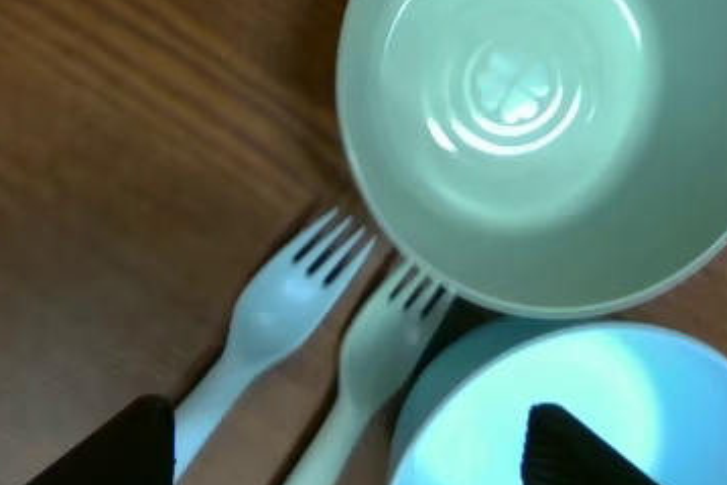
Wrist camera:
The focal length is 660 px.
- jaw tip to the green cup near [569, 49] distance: 15.2 cm.
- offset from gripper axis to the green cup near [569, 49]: 6.8 cm to the right, then 2.2 cm up.
